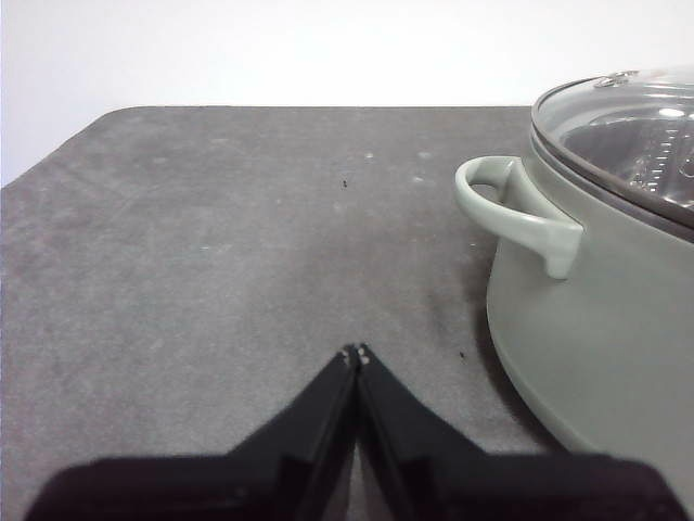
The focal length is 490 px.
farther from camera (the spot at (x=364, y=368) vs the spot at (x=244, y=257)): the spot at (x=244, y=257)
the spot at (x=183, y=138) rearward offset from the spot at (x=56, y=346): 33 cm
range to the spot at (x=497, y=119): 69 cm
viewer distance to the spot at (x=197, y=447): 25 cm
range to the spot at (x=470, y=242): 41 cm
